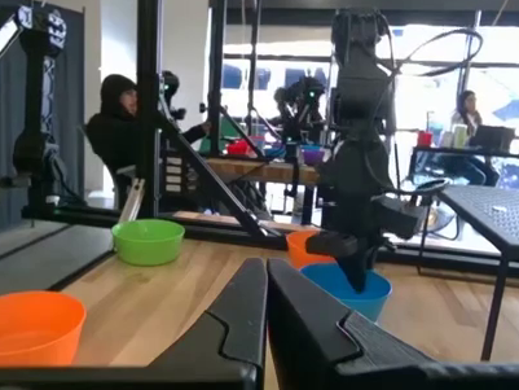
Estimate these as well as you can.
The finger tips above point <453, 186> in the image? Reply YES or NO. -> NO
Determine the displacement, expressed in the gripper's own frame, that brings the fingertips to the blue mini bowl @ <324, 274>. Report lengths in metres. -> right 0.102, down 0.212, forward 0.379
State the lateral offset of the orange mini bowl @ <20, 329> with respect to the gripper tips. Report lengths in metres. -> left 0.235
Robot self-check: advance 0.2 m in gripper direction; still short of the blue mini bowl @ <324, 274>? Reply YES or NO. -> YES
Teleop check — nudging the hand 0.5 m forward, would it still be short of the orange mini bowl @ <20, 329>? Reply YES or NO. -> NO
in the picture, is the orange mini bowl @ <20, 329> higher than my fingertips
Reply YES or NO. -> NO
